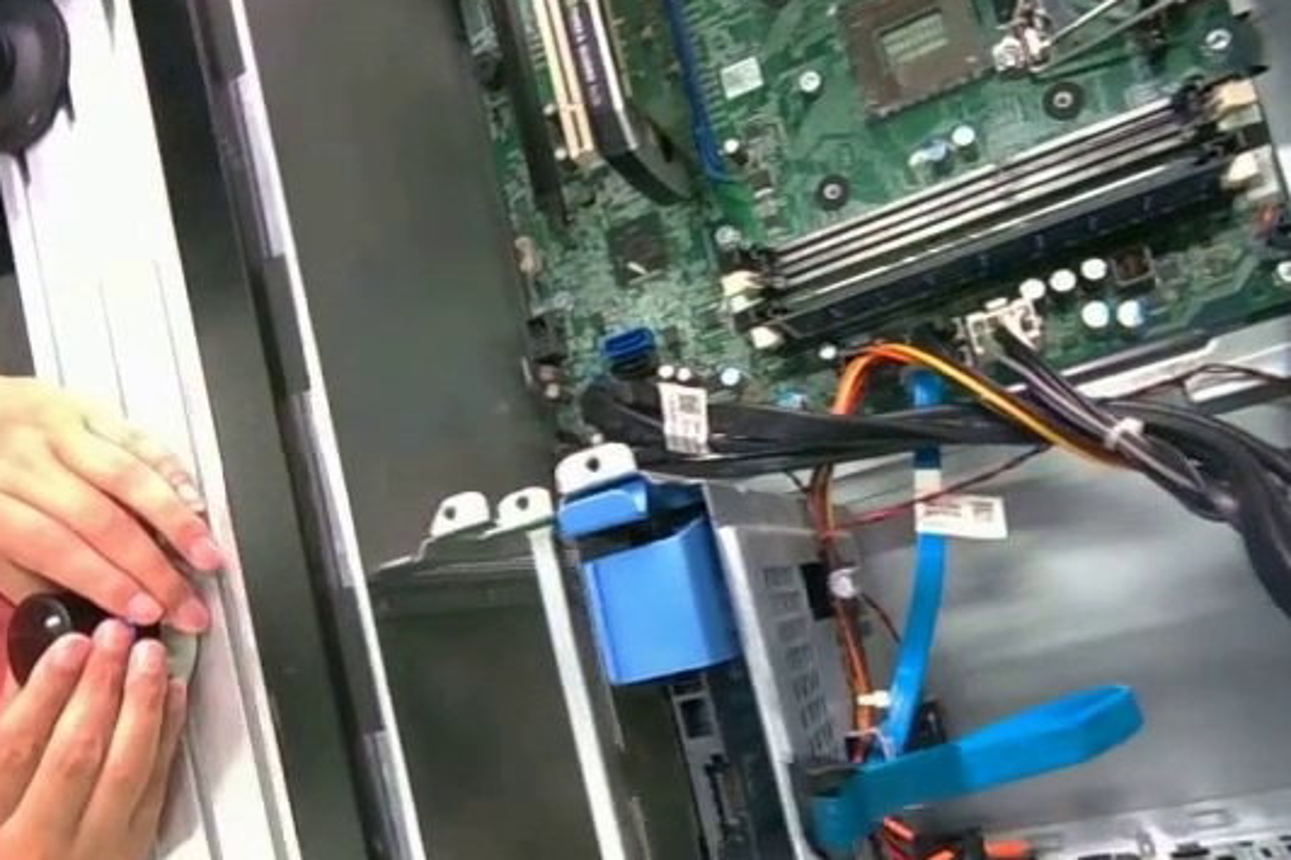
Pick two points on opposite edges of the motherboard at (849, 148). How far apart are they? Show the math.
Physical span ≈ 24.9 cm
Opposite edges: (508, 198), (1253, 90)
Apparent span = √((1253 - 508)² + (198 - 90)²) = 753 px
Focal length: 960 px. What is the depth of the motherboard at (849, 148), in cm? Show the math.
Depth = focal length · physical span / apparent span = 960 · 24.9 / 753 = 31.7 cm
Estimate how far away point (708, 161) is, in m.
0.32
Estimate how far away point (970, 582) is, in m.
0.33
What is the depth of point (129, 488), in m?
0.43
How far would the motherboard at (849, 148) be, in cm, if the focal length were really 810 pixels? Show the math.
Depth = focal length · physical span / apparent span = 810 · 24.9 / 753 = 26.8 cm
